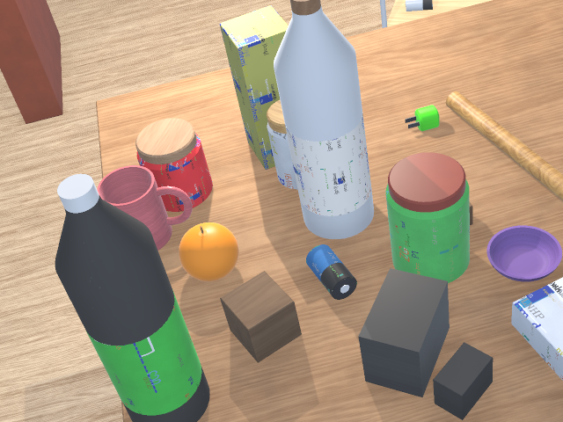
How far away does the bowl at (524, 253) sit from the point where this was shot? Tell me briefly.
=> That's 97.6 centimetres.
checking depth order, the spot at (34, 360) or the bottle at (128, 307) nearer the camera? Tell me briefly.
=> The bottle at (128, 307) is nearer.
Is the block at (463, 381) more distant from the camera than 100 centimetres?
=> nope
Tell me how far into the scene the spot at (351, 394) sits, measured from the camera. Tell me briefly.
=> It's 88.4 centimetres away.
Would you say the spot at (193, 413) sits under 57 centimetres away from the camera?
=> nope
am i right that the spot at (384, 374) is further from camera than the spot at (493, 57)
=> nope
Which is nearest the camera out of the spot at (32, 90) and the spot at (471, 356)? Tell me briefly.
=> That would be the spot at (471, 356).
